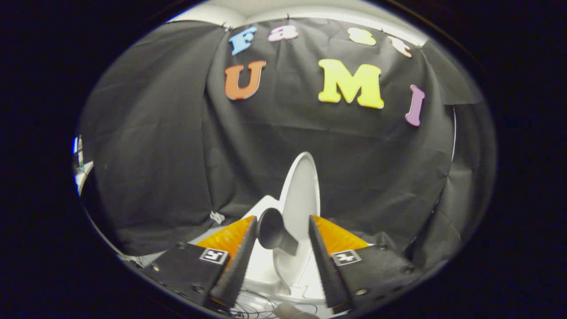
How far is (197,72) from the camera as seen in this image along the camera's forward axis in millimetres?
695

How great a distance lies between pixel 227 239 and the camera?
85mm

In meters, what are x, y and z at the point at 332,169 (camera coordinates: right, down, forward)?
(0.261, 0.054, 0.804)

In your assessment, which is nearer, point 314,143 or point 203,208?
point 314,143

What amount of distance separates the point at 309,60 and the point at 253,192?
1152 millimetres

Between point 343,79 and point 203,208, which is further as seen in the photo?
point 203,208

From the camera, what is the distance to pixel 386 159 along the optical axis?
0.68 metres

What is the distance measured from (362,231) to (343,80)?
3.851 feet

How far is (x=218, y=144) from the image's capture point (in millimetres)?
1058

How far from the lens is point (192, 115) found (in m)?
0.85

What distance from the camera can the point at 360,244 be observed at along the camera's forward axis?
0.07 meters

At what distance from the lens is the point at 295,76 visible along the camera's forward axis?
0.68 m

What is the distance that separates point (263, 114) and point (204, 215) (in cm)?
134.5

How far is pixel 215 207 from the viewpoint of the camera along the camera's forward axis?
134.4cm

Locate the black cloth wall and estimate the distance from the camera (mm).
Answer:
(177,145), 842 mm

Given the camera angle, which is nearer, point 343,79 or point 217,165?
point 343,79

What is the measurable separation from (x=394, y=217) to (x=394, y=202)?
0.14 metres

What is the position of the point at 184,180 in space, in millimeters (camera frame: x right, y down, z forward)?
(-885, 180, 986)

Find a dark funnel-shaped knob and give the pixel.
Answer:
(272, 230)

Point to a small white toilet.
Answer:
[265, 266]
